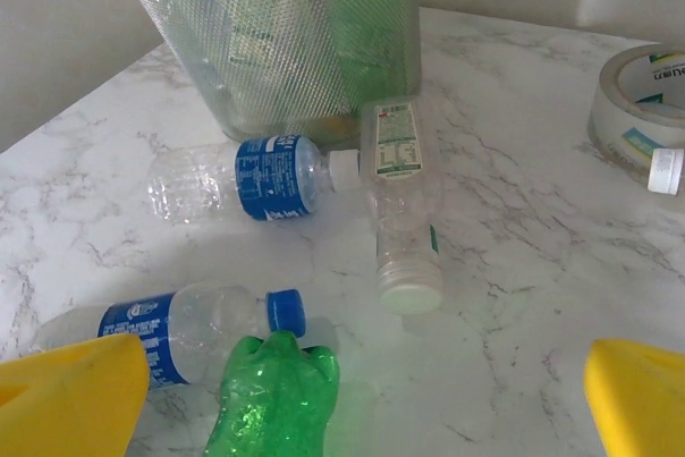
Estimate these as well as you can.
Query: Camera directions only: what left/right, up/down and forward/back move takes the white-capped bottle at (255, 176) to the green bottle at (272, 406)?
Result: right by 3 centimetres, then down by 11 centimetres, then back by 11 centimetres
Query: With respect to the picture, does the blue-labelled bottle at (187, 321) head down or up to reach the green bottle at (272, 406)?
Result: down
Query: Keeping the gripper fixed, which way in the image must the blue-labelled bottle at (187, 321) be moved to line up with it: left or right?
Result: right
